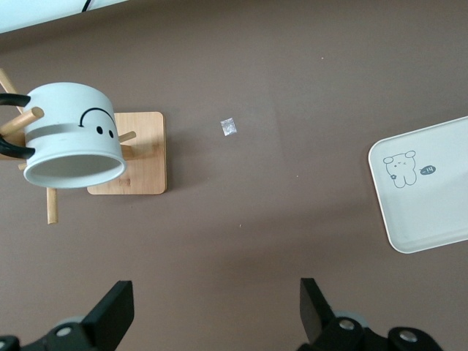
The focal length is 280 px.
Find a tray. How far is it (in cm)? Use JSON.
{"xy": [418, 166], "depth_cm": 52.3}
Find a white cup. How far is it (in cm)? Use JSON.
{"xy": [74, 145], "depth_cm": 26.5}
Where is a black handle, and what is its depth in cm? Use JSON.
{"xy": [15, 151], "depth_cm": 24.9}
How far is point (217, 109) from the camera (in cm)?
54.7
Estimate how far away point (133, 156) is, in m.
0.55
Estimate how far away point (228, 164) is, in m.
0.55
